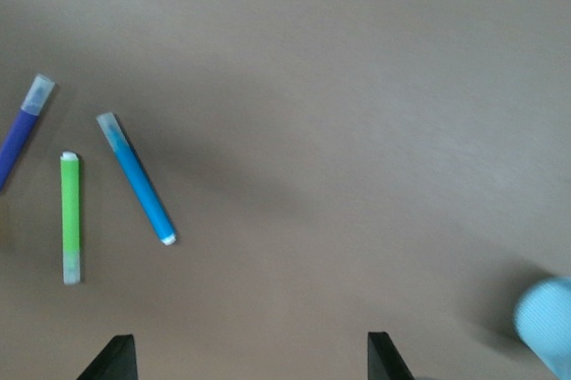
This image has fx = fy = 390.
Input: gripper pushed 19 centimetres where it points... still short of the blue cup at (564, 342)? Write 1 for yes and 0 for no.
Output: 0
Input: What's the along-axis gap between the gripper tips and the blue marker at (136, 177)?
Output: 20.6 centimetres.
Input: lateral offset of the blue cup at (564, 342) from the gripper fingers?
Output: Right: 23.6 centimetres.
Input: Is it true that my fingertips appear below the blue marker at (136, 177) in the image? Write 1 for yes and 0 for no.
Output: 1.
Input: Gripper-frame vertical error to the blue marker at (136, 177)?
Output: Up: 5.5 centimetres.
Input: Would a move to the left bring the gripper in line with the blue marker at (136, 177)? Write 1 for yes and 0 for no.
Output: 1
